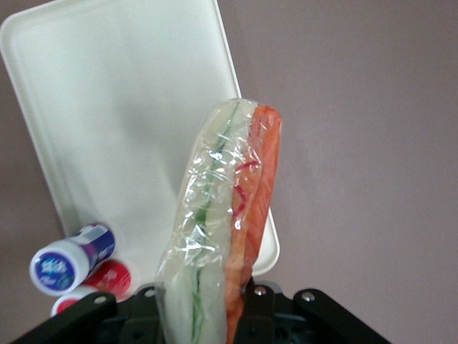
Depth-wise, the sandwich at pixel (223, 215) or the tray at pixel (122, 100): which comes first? the sandwich
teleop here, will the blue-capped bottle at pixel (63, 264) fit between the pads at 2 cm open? no
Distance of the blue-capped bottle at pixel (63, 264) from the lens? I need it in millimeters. 283 mm
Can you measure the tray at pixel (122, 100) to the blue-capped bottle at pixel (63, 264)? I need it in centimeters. 19.6 cm
